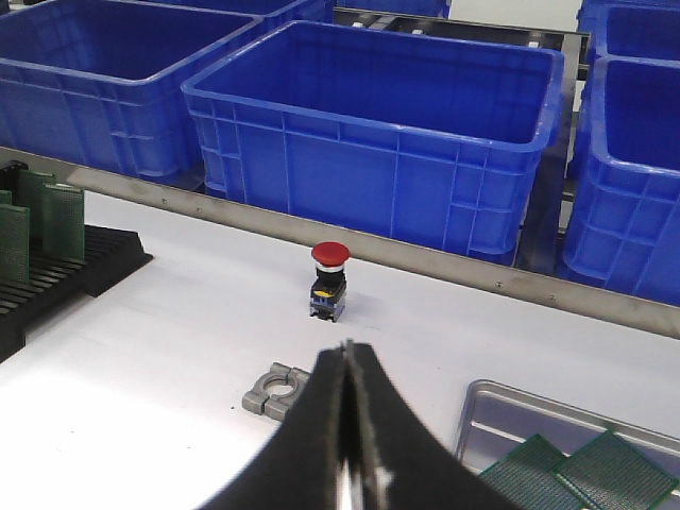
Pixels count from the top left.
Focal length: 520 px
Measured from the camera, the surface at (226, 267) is 62.1 centimetres away.
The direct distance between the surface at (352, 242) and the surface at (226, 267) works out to 15.5 centimetres.
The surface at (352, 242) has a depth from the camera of 64.9 centimetres.
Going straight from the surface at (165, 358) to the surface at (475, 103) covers 58.1 centimetres.
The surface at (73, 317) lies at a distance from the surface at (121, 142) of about 28.5 centimetres.
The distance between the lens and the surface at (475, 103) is 80.0 centimetres.
